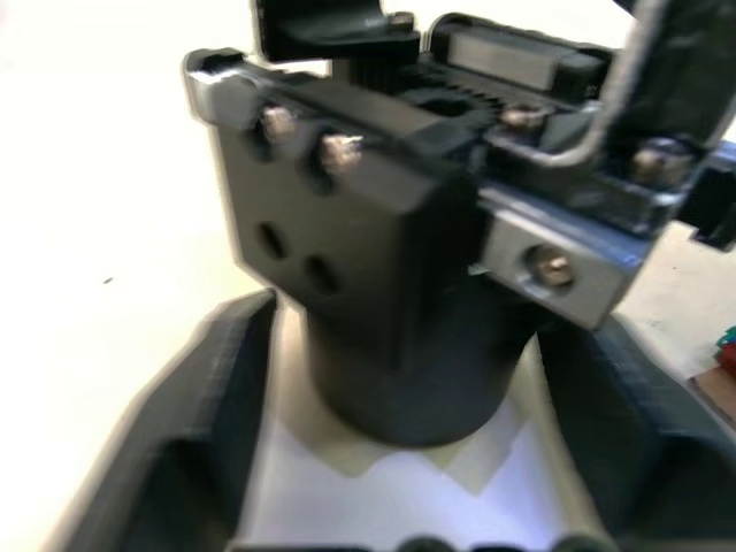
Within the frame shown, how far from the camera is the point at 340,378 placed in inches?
3.06

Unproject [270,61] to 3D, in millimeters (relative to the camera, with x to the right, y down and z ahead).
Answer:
(-15, -33, 71)

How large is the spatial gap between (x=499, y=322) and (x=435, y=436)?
0.030m

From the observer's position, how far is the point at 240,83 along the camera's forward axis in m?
0.061

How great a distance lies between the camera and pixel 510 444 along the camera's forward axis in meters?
0.093

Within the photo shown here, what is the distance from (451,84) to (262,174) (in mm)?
33

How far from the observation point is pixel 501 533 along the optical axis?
3.17 inches

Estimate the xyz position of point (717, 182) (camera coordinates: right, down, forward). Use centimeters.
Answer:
(4.8, -1.3, 6.1)

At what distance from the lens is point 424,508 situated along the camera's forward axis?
8.4cm

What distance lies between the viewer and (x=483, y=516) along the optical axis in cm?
8.3

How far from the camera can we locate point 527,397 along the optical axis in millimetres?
101

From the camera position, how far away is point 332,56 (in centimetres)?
7.2

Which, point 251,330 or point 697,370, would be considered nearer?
point 251,330

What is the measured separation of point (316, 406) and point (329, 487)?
0.017 m

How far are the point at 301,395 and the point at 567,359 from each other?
2.17 inches

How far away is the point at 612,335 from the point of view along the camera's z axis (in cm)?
7.0

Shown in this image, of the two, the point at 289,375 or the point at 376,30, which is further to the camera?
the point at 289,375

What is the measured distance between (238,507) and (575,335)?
0.057 metres

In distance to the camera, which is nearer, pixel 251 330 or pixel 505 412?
pixel 251 330

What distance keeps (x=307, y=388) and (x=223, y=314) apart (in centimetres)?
3.2

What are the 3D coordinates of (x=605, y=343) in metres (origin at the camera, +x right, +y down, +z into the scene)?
(0.036, 0.010, 0.068)
